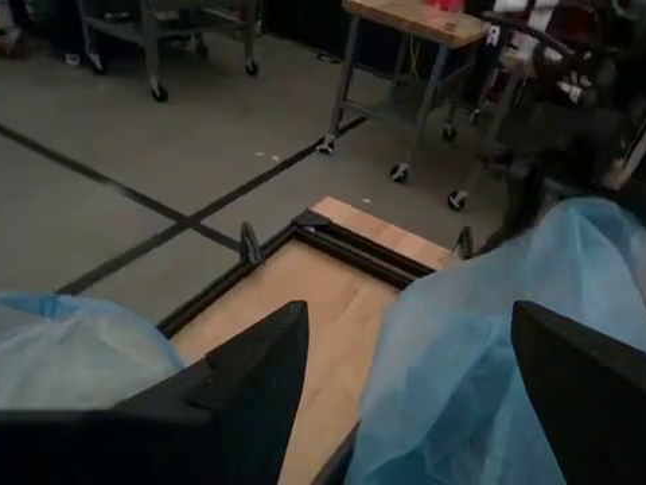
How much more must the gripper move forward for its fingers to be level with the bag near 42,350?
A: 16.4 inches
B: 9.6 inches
B
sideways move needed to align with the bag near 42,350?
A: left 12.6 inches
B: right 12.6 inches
A
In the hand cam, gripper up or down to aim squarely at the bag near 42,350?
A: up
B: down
B
